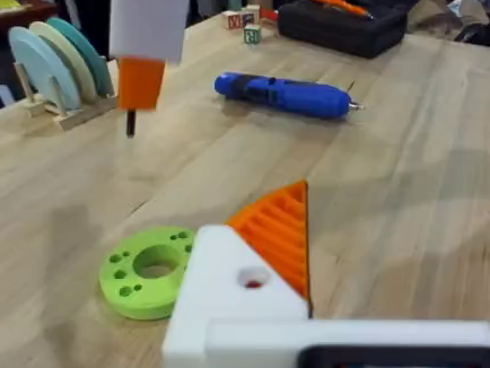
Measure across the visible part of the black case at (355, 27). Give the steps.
Actual size ≈ 26.8 cm
Opposite edges: (277, 19), (403, 33)
Size in the image = sqrt((403 - 277)^2 + (33 - 19)^2) = 127 px
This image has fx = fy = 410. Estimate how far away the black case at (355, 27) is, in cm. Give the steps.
Depth = focal length * actual size / size in the image = 410 * 26.8 / 127 = 86.5 cm
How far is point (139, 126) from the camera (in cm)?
55.8
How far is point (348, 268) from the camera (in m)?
0.370
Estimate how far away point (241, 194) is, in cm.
44.8
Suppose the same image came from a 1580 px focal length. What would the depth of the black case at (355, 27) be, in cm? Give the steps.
Depth = focal length * actual size / size in the image = 1580 * 26.8 / 127 = 333.4 cm
